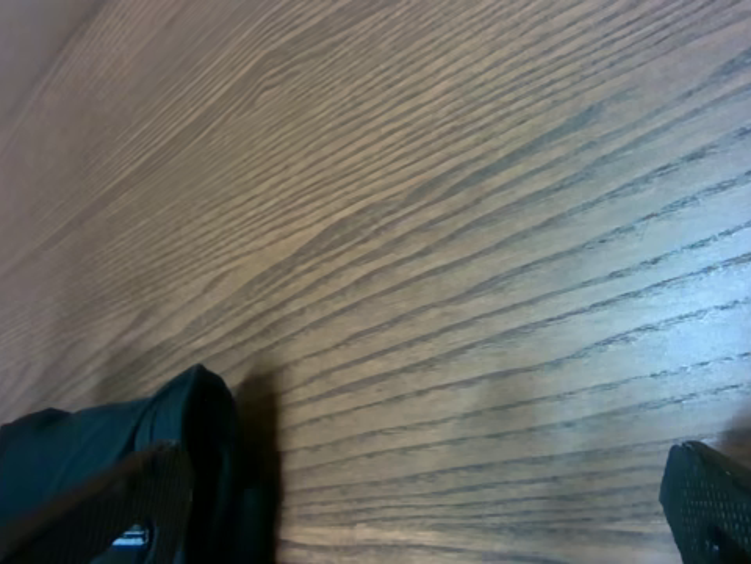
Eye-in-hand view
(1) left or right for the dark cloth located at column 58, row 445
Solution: Left
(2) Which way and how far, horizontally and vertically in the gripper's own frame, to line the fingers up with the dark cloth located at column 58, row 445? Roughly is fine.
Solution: 176 millimeters left, 100 millimeters down
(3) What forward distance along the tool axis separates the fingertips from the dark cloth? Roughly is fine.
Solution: Around 112 millimeters
